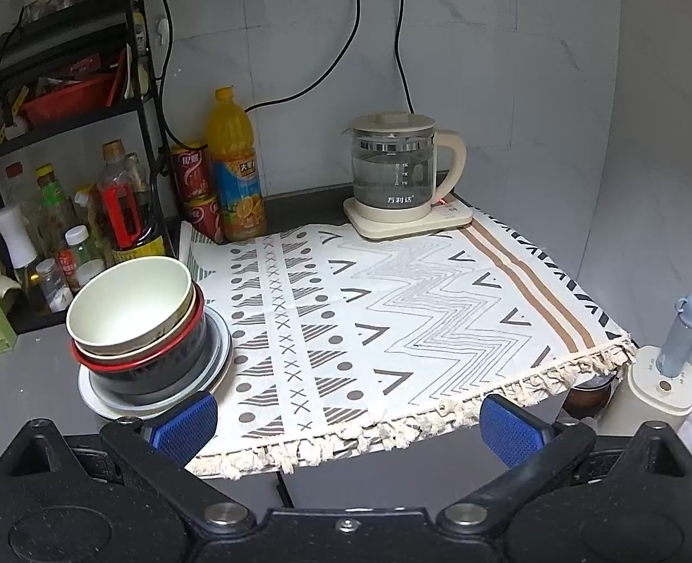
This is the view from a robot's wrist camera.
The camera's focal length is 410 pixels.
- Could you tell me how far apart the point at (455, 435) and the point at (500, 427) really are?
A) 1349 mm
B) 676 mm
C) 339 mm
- C
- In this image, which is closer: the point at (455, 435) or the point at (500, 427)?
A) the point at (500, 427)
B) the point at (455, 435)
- A
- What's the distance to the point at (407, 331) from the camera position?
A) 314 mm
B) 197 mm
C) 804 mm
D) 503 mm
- D
